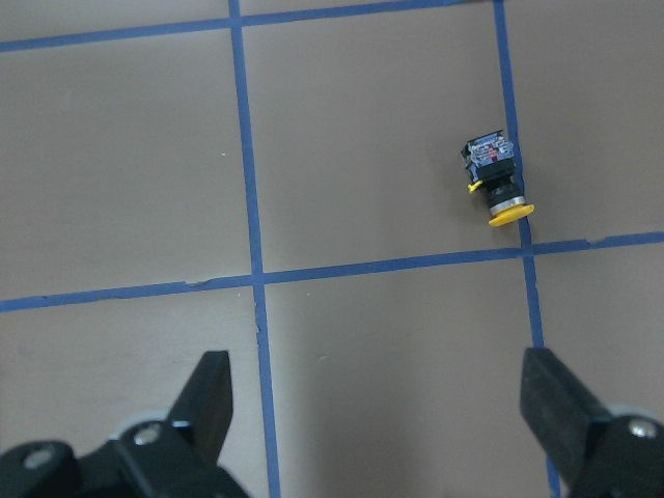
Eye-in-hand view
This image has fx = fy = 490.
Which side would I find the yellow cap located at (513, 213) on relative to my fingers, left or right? Right.
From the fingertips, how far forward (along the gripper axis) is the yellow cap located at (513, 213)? Approx. 25.2 centimeters.
